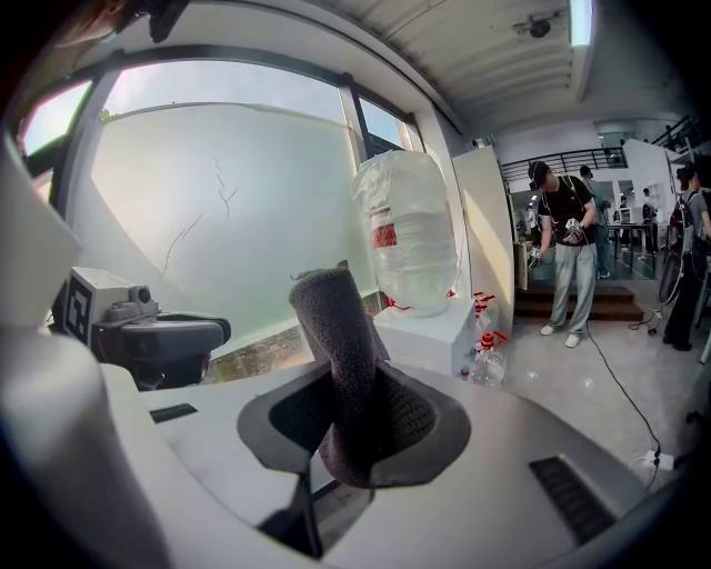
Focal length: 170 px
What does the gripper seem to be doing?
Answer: Holding a rolled-up cloth
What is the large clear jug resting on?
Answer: The large clear jug is on top of a white box-shaped stand.
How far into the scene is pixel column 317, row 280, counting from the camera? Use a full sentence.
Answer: The photo places pixel column 317, row 280 at a depth of 9.3 centimetres.
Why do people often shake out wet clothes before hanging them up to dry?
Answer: To reduce wrinkles
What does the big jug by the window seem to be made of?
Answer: It seems to be made of clear plastic.
